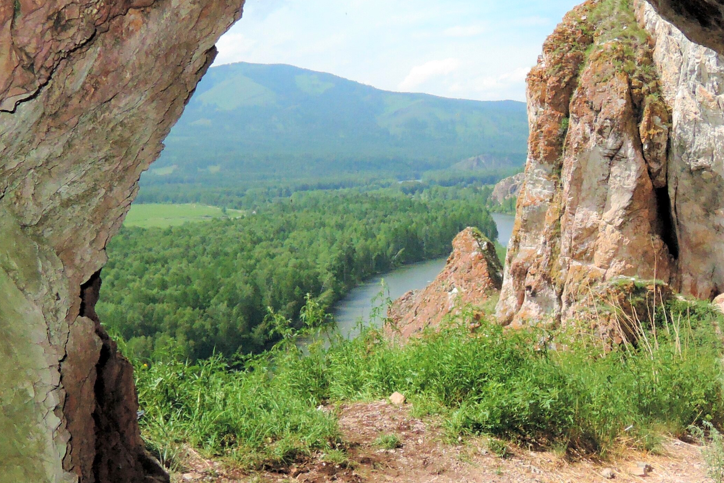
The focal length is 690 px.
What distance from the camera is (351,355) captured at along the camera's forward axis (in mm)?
6773

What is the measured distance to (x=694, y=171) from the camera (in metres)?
8.82

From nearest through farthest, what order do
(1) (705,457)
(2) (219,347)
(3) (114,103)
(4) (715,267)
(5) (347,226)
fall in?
1. (3) (114,103)
2. (1) (705,457)
3. (4) (715,267)
4. (2) (219,347)
5. (5) (347,226)

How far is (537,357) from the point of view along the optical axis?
6407 mm

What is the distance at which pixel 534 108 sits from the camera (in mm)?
10950

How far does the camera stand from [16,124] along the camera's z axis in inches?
78.1

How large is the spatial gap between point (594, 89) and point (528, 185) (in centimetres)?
189

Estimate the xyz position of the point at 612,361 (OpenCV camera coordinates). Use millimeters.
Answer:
(2613, 1235, 7010)

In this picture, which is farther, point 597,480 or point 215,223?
point 215,223

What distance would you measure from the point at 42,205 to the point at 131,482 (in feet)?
5.56

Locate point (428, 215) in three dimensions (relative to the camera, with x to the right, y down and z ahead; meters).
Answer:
(5.93, -2.35, 59.41)

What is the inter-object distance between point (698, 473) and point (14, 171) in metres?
5.31

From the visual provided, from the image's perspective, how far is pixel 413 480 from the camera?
4.99 meters

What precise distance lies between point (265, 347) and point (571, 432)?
51.9 ft

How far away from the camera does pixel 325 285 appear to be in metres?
32.6

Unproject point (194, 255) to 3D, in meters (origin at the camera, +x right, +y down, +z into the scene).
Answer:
(-9.26, 0.70, 39.76)

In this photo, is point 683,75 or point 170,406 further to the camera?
point 683,75

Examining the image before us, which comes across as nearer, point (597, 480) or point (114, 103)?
point (114, 103)

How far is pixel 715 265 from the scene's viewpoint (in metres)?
8.84

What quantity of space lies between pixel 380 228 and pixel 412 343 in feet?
155

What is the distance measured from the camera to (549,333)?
7818 mm

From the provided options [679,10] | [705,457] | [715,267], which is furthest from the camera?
[715,267]

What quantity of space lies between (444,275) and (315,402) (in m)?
10.2
